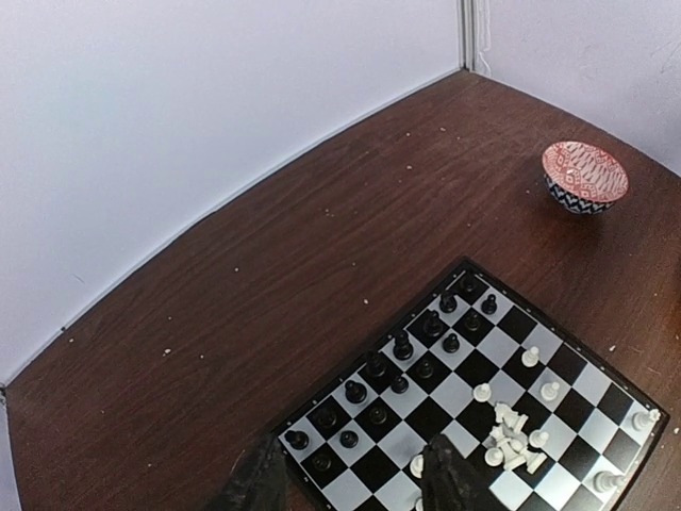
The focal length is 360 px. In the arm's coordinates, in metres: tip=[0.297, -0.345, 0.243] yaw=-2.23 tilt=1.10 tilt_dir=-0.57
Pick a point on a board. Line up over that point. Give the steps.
Board: at (367, 476)
Spot straight below the gripper: (398, 488)
Offset right in the image ≈ -0.026 m
Offset up in the image ≈ 0.012 m
Image right, in the arm's axes = (cos(yaw), sin(yaw)) = (cos(-2.23), sin(-2.23)) = (-0.612, -0.790)
Image up, in the arm's axes = (-sin(yaw), cos(yaw)) = (0.790, -0.612)
Move = offset right × image right + offset up × image up = -0.026 × (-0.612, -0.790) + 0.012 × (0.790, -0.612) = (0.025, 0.013) m
New position = tip + move = (0.297, -0.345) + (0.025, 0.013) = (0.322, -0.332) m
Distance to move = √(0.025² + 0.013²) = 0.028 m
Lined up already (within 0.02 m)? 0.028 ≥ 0.02, so no
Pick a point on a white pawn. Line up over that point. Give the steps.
White pawn: at (530, 357)
Spot straight below the gripper: (398, 488)
Offset right in the image ≈ 0.126 m
Offset up in the image ≈ 0.100 m
Image right, in the arm's axes = (cos(yaw), sin(yaw)) = (cos(-2.23), sin(-2.23)) = (-0.612, -0.790)
Image up, in the arm's axes = (-sin(yaw), cos(yaw)) = (0.790, -0.612)
Move = offset right × image right + offset up × image up = 0.126 × (-0.612, -0.790) + 0.100 × (0.790, -0.612) = (0.002, -0.161) m
New position = tip + move = (0.297, -0.345) + (0.002, -0.161) = (0.299, -0.506) m
Distance to move = √(0.002² + (-0.161)²) = 0.161 m
Lined up already (within 0.02 m)? 0.161 ≥ 0.02, so no
